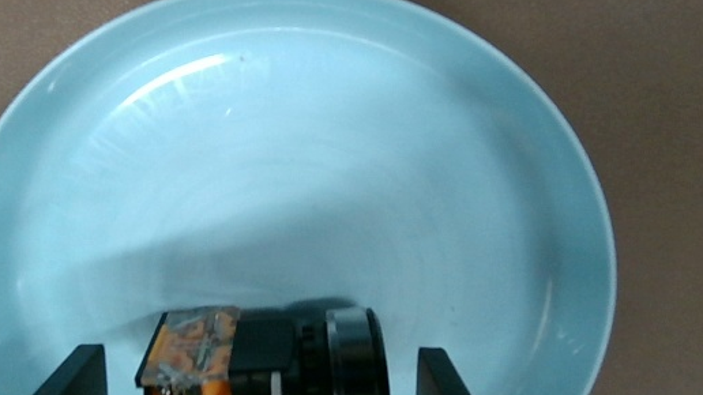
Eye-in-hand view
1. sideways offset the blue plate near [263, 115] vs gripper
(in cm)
0.2 centimetres to the right
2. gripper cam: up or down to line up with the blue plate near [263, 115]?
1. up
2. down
1.
